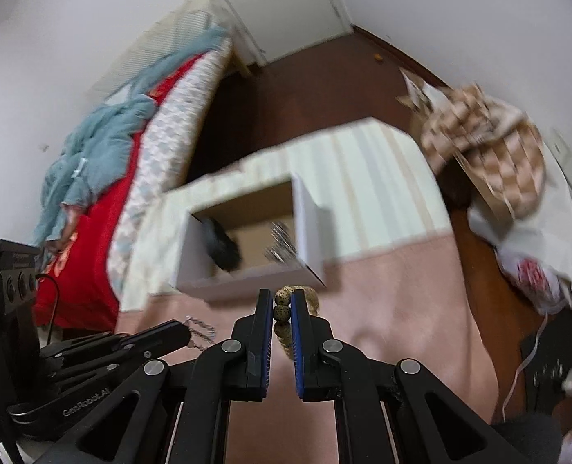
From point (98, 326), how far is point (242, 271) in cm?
70.9

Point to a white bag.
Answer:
[535,240]

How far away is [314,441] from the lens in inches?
7.87

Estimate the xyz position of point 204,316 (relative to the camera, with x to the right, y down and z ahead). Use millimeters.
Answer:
(-118, 124, 340)

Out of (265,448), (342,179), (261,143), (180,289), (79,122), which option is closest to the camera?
(265,448)

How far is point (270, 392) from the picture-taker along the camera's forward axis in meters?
0.25

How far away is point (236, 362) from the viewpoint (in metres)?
0.07

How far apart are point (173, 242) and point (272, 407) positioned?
340 millimetres

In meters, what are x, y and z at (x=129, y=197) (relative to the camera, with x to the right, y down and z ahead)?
(-0.427, -0.095, 0.592)

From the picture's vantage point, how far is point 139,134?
76.9 centimetres

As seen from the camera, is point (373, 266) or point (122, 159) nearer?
point (373, 266)

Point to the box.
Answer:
[308, 216]

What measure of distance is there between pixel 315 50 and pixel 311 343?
2291 mm

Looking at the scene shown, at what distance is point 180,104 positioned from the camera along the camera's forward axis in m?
0.86

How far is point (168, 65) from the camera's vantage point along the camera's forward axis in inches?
55.12

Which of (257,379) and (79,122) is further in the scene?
(79,122)

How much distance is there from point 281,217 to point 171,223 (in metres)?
0.26

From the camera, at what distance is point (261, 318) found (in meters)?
0.09

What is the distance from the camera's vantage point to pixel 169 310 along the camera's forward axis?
369 millimetres

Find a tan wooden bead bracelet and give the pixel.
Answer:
(282, 312)
